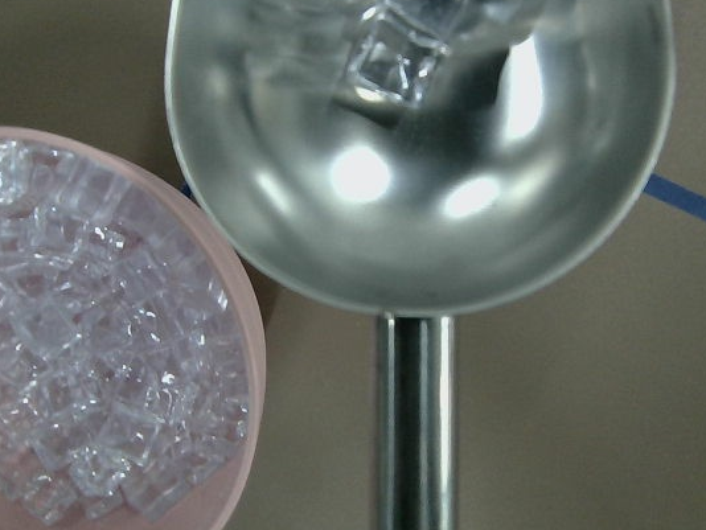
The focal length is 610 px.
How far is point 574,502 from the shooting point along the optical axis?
32.6 centimetres

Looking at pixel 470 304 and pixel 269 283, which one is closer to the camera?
pixel 470 304

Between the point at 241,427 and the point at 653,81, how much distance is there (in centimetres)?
21.7

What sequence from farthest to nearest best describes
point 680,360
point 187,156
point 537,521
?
point 537,521
point 680,360
point 187,156

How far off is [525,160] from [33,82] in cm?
28.5

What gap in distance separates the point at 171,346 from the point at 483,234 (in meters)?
0.188

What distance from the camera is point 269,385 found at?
33.6cm

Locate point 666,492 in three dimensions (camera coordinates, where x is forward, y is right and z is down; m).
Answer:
(0.317, 0.161, 0.117)

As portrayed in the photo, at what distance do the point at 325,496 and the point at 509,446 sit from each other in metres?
0.105

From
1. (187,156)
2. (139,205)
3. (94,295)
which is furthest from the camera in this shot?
(94,295)

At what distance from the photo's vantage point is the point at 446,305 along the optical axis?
0.388 feet

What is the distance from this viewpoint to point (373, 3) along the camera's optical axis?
145 millimetres

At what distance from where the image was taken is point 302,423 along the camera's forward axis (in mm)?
338

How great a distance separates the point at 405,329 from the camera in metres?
0.113

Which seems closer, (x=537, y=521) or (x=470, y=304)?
(x=470, y=304)

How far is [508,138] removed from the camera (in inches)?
5.70

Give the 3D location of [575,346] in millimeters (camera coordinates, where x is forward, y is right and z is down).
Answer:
(309, 112, 41)

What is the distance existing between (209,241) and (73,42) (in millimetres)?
164

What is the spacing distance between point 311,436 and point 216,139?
23.9 centimetres

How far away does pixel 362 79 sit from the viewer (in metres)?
0.148

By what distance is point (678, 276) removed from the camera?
29.6 cm

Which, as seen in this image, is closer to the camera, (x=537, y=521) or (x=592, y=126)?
(x=592, y=126)

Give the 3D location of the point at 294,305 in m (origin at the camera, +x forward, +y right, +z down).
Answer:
(0.325, -0.031, 0.022)
